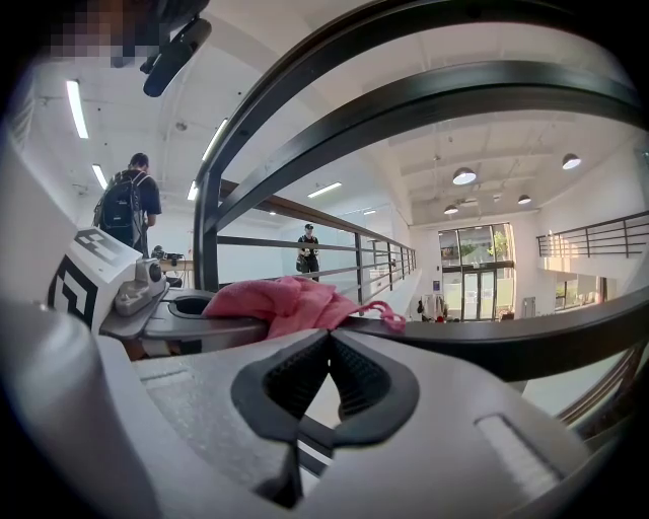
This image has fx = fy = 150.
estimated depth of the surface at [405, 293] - 8 ft
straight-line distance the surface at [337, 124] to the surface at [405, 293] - 9 ft
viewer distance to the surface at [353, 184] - 14 ft
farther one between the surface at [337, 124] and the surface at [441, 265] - the surface at [441, 265]
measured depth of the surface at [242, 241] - 2 ft
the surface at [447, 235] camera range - 18 ft
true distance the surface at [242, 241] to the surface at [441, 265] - 24 ft
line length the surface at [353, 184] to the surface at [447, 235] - 16 ft
